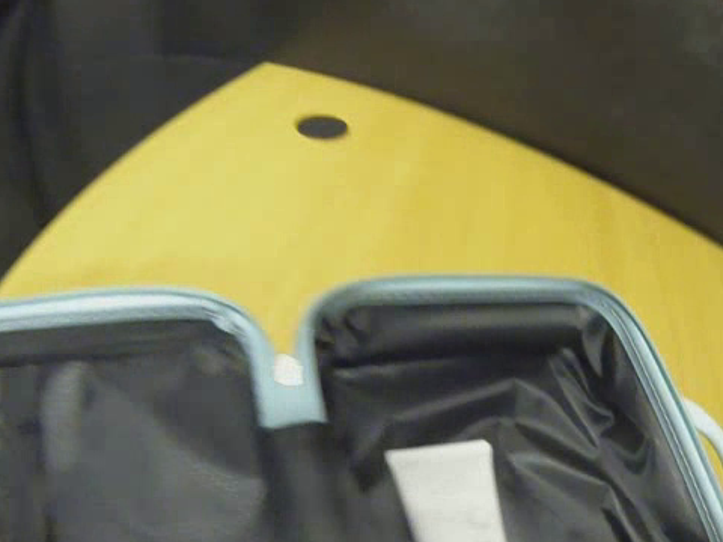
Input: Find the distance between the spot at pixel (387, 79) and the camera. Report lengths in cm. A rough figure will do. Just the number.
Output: 54
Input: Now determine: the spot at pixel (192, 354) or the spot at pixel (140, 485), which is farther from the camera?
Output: spot at pixel (192, 354)
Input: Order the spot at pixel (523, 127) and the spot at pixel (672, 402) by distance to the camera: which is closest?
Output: spot at pixel (672, 402)
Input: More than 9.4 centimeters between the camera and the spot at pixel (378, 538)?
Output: Yes.
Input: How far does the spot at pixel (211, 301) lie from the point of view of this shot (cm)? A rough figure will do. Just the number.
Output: 24
